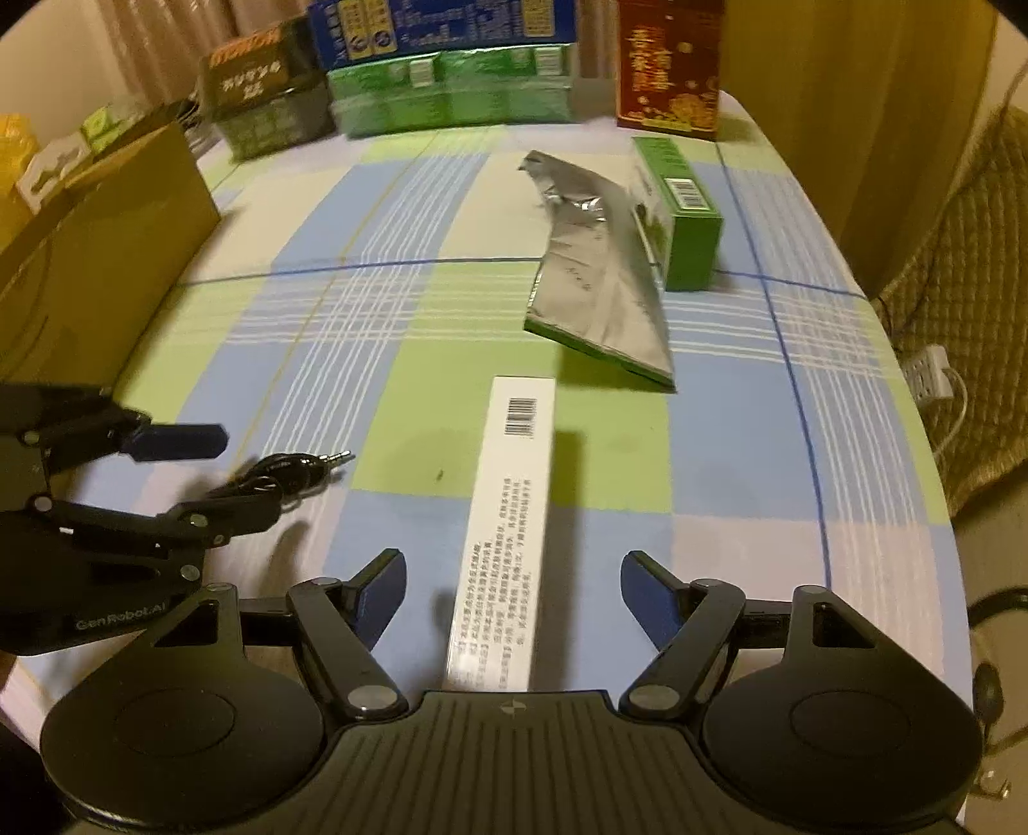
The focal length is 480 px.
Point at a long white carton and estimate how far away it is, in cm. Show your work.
Position in the image: (508, 533)
Opposite edges: (466, 530), (544, 538)
Apparent size = √((544 - 466)² + (538 - 530)²) = 78 px
Real size ≈ 2.6 cm
Distance from the camera = focal length × real size / apparent size = 480 × 2.6 / 78 = 16.0 cm
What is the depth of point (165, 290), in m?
0.334
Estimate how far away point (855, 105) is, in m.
0.439
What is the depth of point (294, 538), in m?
0.208
